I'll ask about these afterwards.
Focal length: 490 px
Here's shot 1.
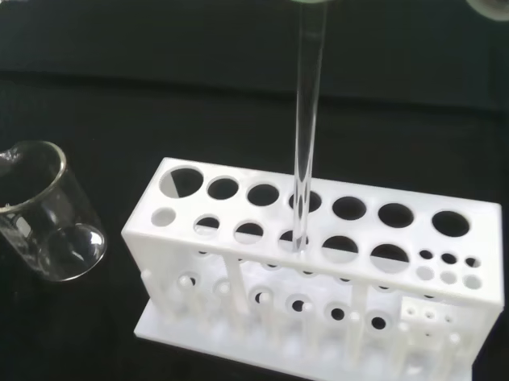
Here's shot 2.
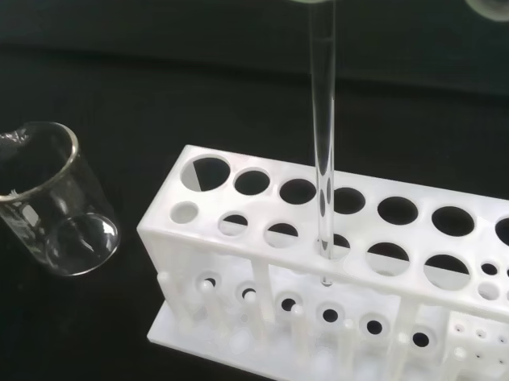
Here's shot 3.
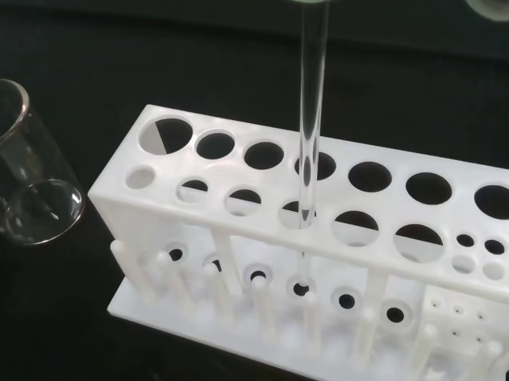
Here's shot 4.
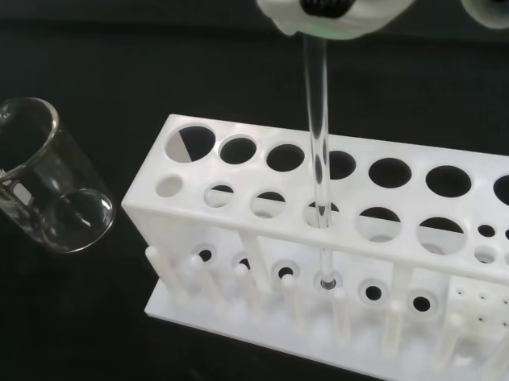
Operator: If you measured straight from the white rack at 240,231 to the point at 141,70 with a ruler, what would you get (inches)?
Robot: Roughly 11.1 in.
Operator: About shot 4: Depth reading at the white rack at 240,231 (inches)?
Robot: 10.3 in, roughly.
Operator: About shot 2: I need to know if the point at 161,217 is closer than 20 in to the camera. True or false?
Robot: true
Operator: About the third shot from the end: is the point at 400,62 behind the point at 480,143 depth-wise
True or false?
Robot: true
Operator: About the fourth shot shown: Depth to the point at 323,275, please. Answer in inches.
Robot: 12.5 in or so.
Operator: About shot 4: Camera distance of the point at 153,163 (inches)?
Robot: Close to 11.5 in.
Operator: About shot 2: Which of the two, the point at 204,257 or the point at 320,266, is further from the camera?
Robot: The point at 204,257 is farther.
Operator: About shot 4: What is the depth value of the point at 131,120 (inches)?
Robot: Approximately 17.5 in.
